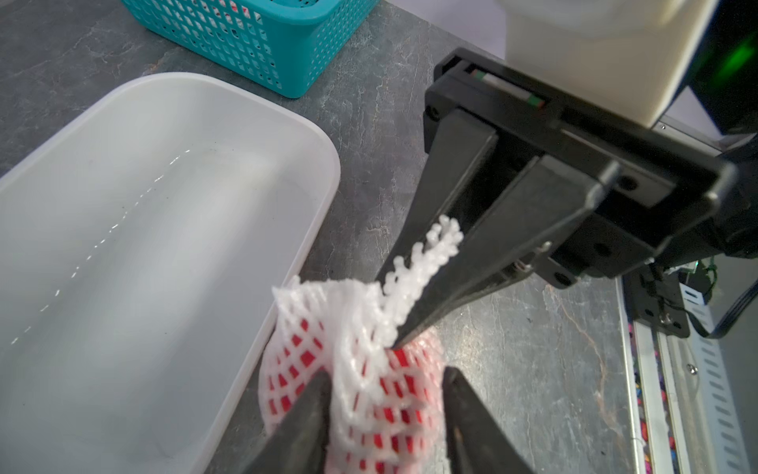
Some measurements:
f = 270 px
1. Robot self-check: advance 10 centimetres in gripper direction; still short of the white tray at (x=334, y=176)? Reply YES or NO.
YES
2. How far across, left or right, is the white tray at (x=334, y=176) from the jaws? No need to be exact.
About 4 centimetres to the left.
3. How far above or below the gripper's pointing line does the white tray at (x=334, y=176) sit in the in-hand camera? No need to be exact.
The white tray at (x=334, y=176) is 3 centimetres up.
